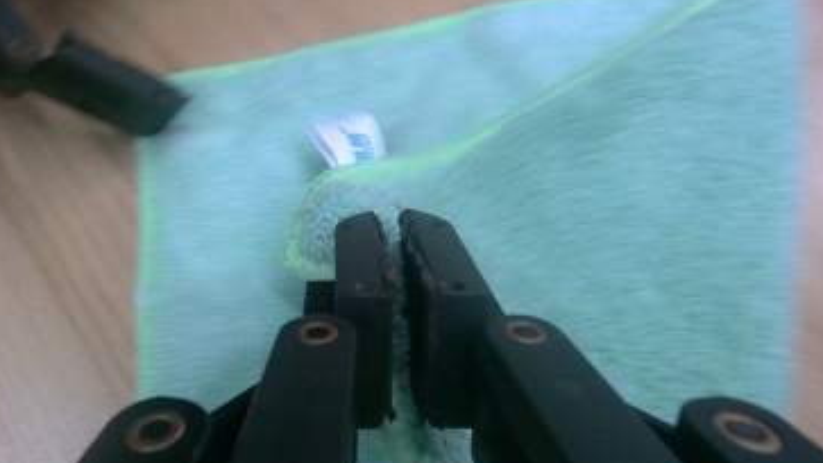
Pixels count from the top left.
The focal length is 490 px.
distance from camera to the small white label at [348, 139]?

The camera is 16.5 cm from the small white label at [348, 139].

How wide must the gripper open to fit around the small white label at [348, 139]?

My estimate is 2.2 cm.

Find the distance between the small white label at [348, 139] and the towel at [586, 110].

It comes to 8.1 cm.

